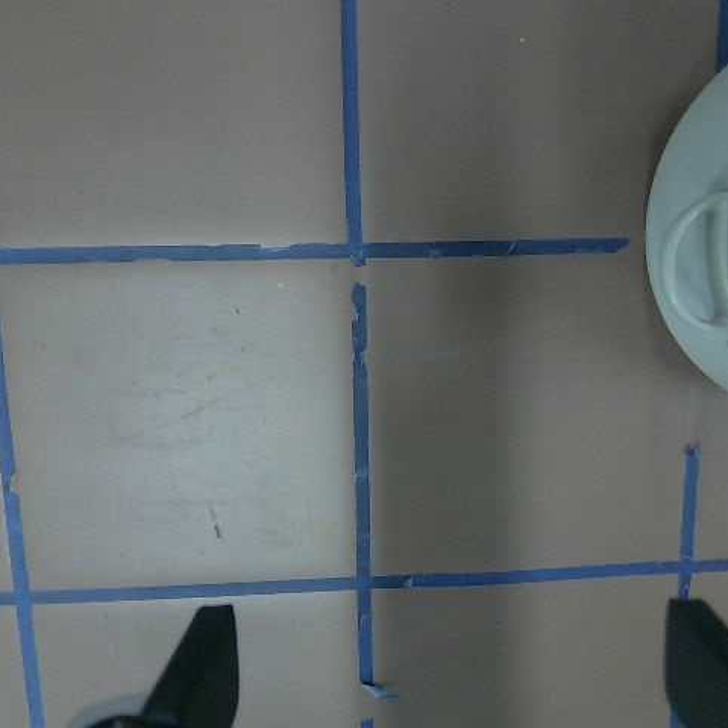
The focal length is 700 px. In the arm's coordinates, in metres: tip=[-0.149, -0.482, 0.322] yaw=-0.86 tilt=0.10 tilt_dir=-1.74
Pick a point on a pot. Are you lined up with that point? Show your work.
Pot: at (704, 275)
Spot straight below the gripper: (378, 365)
Offset right in the picture ≈ 0.173 m
Offset up in the picture ≈ 0.063 m
Picture right, in the arm's axes = (cos(yaw), sin(yaw)) = (cos(-0.86), sin(-0.86)) = (0.652, -0.758)
Picture up, in the arm's axes = (-sin(yaw), cos(yaw)) = (0.758, 0.652)
Move = offset right * picture right + offset up * picture up = 0.173 * (0.652, -0.758) + 0.063 * (0.758, 0.652) = (0.161, -0.090) m
New position = tip + move = (-0.149, -0.482) + (0.161, -0.090) = (0.012, -0.572) m
Distance to move = sqrt(0.161^2 + (-0.090)^2) = 0.184 m
Lined up (within 0.02 m)? 0.184 >= 0.02, so no
